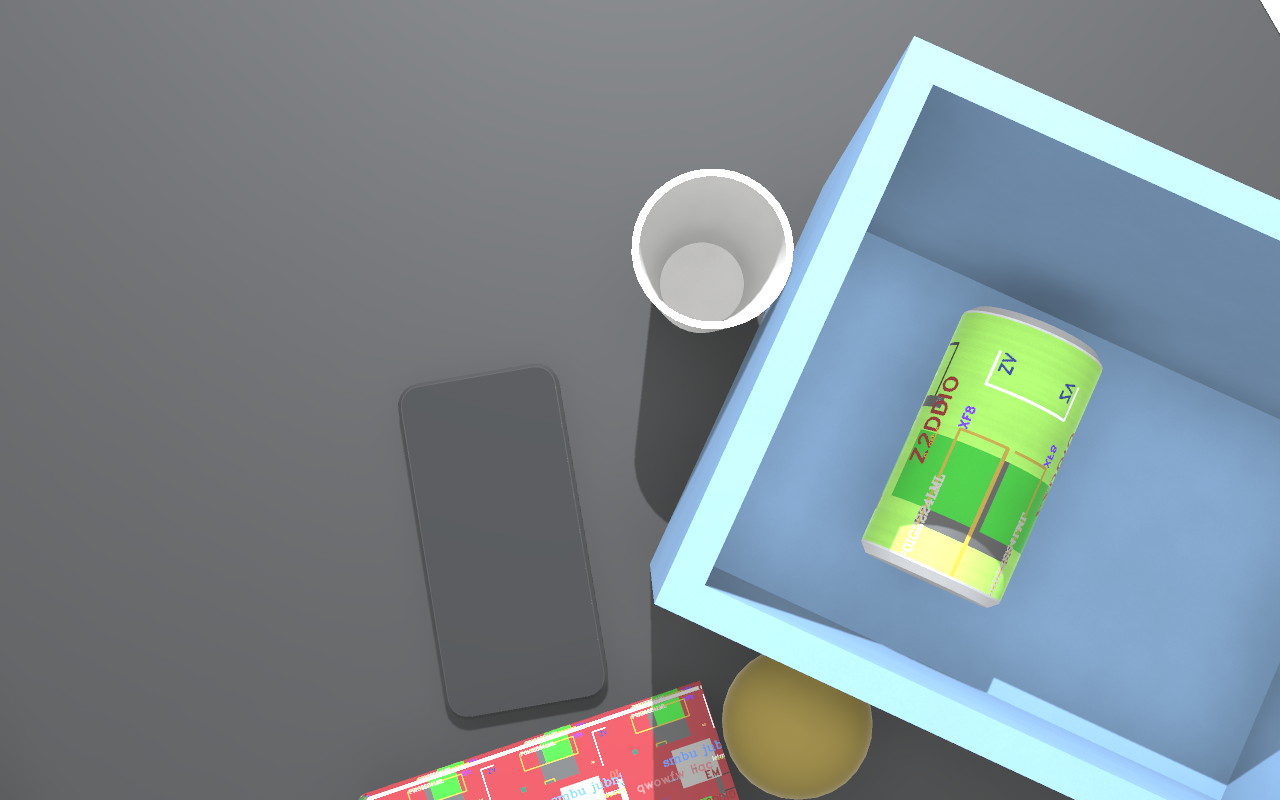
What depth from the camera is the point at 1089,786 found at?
0.423 metres

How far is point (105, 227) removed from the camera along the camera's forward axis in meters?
0.657

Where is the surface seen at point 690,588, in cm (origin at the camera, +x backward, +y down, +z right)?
(-42.7, 5.9, 1.6)

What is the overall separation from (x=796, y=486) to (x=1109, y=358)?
16.2 cm

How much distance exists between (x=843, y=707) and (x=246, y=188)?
371 millimetres

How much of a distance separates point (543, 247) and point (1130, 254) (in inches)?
10.74

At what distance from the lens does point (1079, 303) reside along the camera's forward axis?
0.609 metres

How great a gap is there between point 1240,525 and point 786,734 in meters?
0.247

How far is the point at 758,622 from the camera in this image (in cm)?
42.6

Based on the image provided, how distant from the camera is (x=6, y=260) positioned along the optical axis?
656 mm

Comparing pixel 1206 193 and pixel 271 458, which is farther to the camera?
pixel 271 458

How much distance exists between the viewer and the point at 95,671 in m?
0.643

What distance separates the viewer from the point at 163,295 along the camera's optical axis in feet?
2.148

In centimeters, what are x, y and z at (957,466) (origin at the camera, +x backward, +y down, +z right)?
(-58.3, 2.9, 13.6)

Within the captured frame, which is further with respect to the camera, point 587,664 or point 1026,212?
point 587,664

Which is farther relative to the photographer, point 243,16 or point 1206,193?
point 243,16

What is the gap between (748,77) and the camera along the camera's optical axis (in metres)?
0.661
